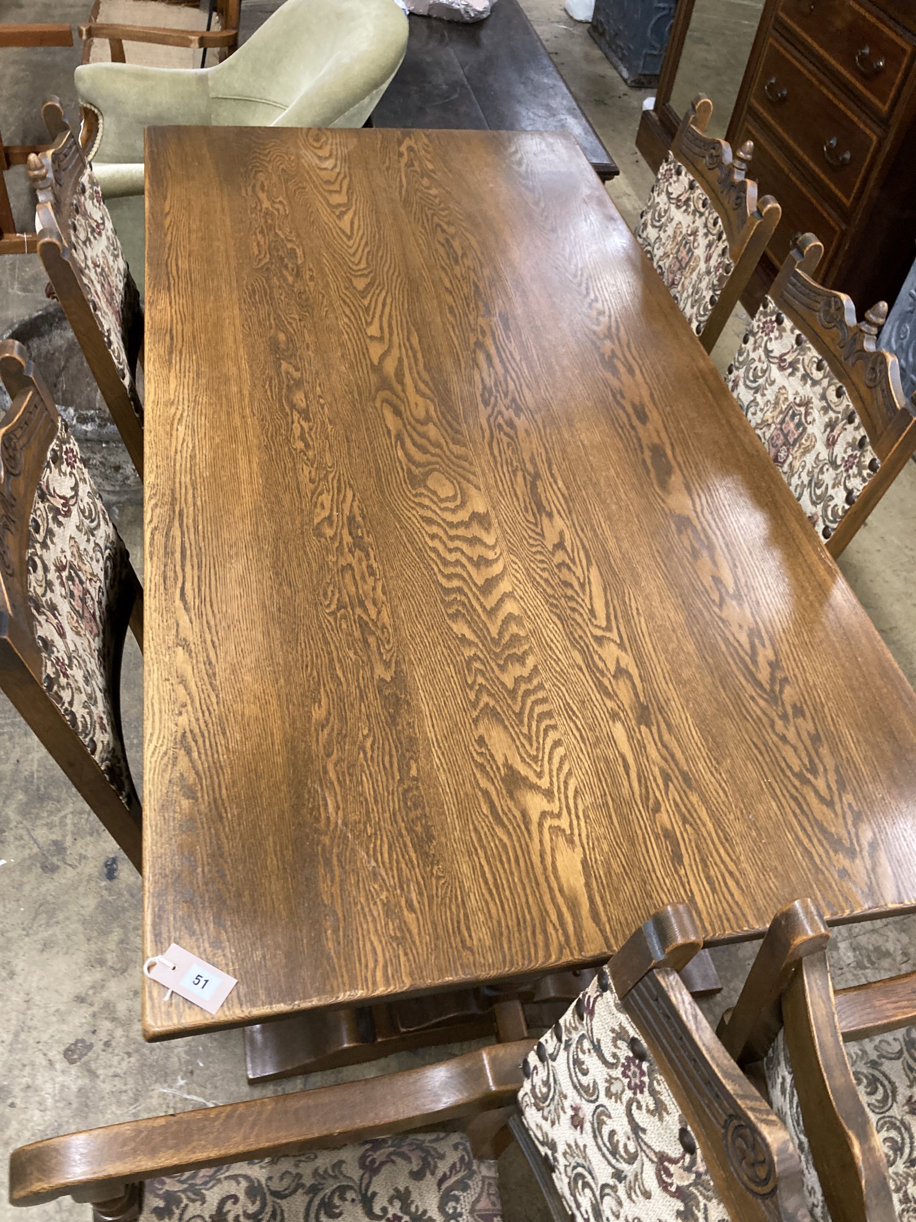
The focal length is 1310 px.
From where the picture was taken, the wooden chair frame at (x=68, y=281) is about 6.0 ft away.
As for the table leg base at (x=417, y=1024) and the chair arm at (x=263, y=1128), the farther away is the table leg base.
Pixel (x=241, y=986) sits 4.2 ft from the camera.
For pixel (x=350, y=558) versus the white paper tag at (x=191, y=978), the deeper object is pixel (x=350, y=558).
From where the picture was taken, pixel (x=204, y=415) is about 5.8 ft away.
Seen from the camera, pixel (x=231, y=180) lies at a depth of 7.2 ft.
